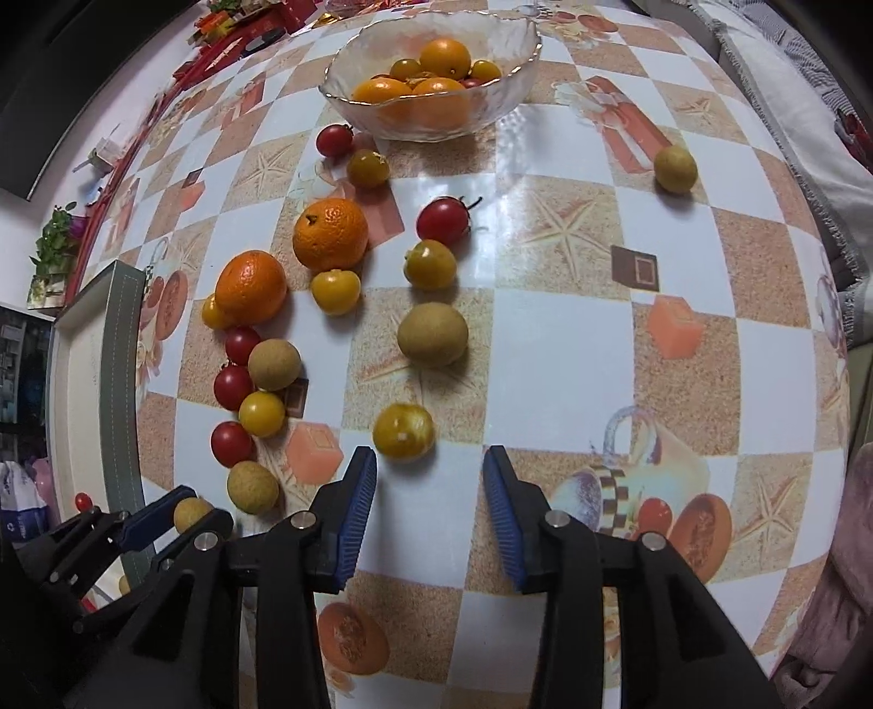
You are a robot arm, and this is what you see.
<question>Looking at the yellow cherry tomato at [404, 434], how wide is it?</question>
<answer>Somewhere near 2.3 cm.</answer>
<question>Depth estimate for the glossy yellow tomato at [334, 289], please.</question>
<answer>I'd say 13.6 cm.</answer>
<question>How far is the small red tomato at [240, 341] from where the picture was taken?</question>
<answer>Maybe 14.6 cm.</answer>
